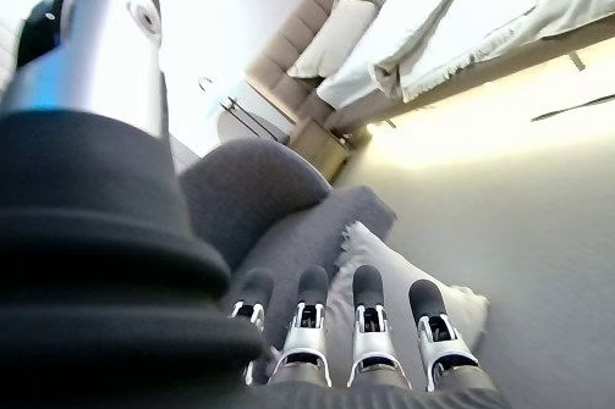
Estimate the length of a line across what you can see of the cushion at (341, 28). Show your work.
Actual span ≈ 62.5 cm
Edges: (309, 77), (360, 0)
Span in the image = √((360 − 309)² + (77 − 0)²) = 92 px
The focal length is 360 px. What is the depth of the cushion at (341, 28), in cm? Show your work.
Distance = focal length × actual span ÷ span in the image = 360 × 62.5 ÷ 92 = 244.6 cm
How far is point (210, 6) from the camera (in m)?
2.227
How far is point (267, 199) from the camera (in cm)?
125.6
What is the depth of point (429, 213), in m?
1.287
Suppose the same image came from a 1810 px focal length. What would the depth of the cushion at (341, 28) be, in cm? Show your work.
Distance = focal length × actual span ÷ span in the image = 1810 × 62.5 ÷ 92 = 1229.6 cm
